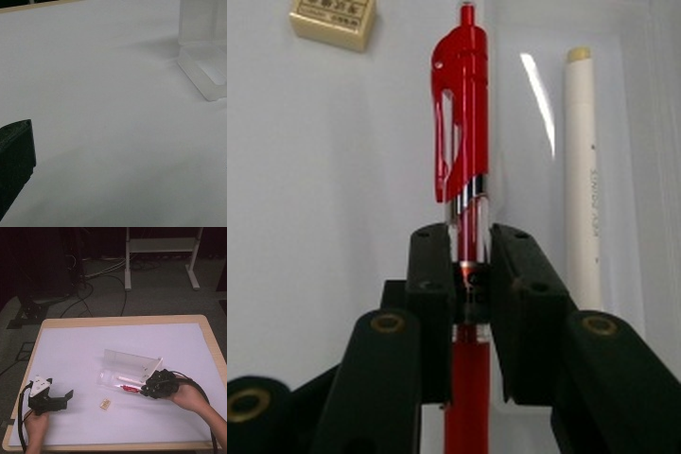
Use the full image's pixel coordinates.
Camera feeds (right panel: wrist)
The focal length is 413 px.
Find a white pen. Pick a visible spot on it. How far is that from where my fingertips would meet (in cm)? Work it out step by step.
Where the fingertips would meet: at (459, 251), depth ≈ 11.2 cm
White pen: at (581, 171), depth ≈ 16.6 cm
Ahead = object depth − fingertip depth = 16.6 − 11.2 = 5.4 cm
Right of the fingertips ≈ 5.4 cm
Down from the fingertips ≈ -2.9 cm
Distance = √(ahead² + right² + down²) = √(5.4² + 5.4² + (-2.9)²) = 8.2 cm
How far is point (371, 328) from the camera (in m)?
0.065
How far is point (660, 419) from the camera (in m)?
0.047
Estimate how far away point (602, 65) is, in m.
0.192
